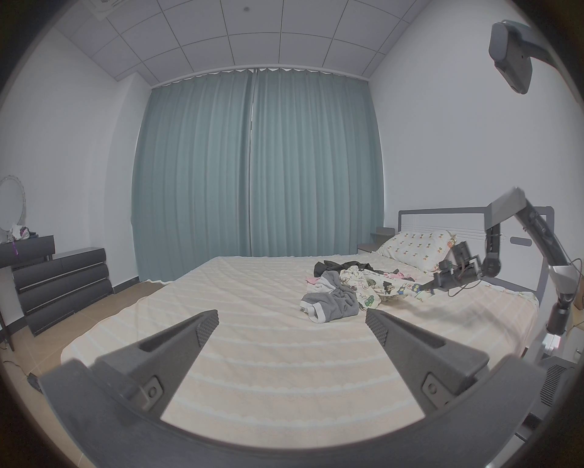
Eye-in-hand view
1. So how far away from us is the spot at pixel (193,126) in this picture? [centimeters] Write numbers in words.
One hundred fifty-two centimetres.
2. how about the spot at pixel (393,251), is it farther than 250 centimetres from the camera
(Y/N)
N.
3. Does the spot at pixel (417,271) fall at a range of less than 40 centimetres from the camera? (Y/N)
N.
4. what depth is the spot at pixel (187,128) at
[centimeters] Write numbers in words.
One hundred fifty-one centimetres.
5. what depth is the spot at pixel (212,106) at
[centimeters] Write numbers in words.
One hundred fifty-two centimetres.
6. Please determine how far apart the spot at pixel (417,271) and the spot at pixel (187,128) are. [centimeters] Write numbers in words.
Two hundred seventy-four centimetres.
